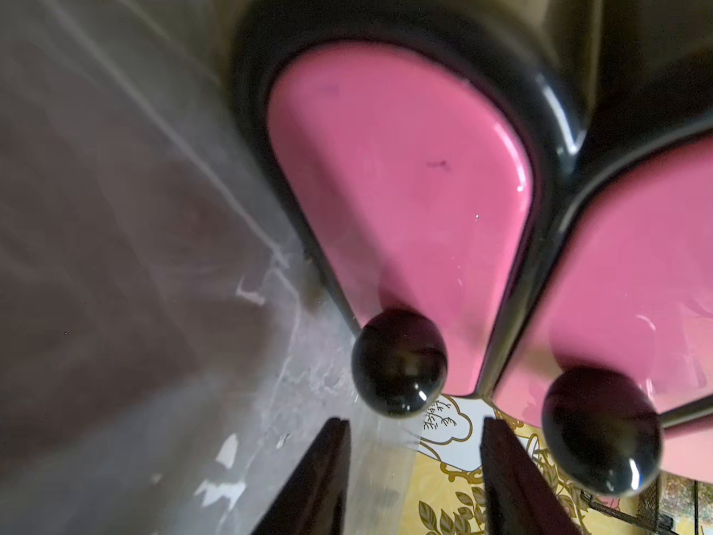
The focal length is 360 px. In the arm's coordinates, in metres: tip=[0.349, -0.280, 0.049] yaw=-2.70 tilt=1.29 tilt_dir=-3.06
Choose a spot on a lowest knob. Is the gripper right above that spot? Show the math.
Lowest knob: at (397, 362)
Spot straight below the gripper: (268, 388)
Error right in the picture ≈ 0.016 m
Error up in the picture ≈ 0.004 m
Picture right, in the arm's axes = (cos(yaw), sin(yaw)) = (cos(-2.70), sin(-2.70)) = (-0.904, -0.427)
Picture up, in the arm's axes = (-sin(yaw), cos(yaw)) = (0.427, -0.904)
Move = error right × picture right + error up × picture up = 0.016 × (-0.904, -0.427) + 0.004 × (0.427, -0.904) = (-0.013, -0.010) m
Goal = tip + move = (0.349, -0.280) + (-0.013, -0.010) = (0.336, -0.290) m
Distance to move = √((-0.013)² + (-0.010)²) = 0.016 m
Lined up (within 0.02 m)? 0.016 < 0.02, so yes
